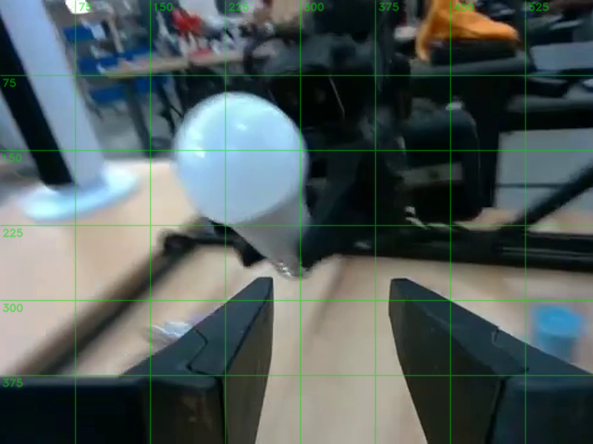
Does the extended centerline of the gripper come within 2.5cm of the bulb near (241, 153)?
No
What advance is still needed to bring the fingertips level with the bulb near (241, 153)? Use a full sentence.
To be level with the bulb near (241, 153), the gripper must still advance 6.2cm.
